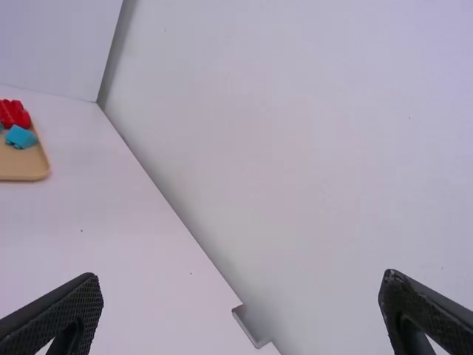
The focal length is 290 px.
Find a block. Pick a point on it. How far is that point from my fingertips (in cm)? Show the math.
Where the fingertips would meet: pixel (239, 287), depth ≈ 9.5 cm
Block: pixel (18, 137), depth ≈ 50.3 cm
Forward = object depth − fingertip depth = 50.3 − 9.5 = 40.8 cm
Right of the fingertips ≈ -38.4 cm
Down from the fingertips ≈ -11.1 cm
Straight-line distance = √(forward² + right² + down²) = √(40.8² + (-38.4)² + (-11.1)²) = 57.1 cm
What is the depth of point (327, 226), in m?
0.39
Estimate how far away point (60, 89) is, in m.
0.77
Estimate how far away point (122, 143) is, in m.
0.72
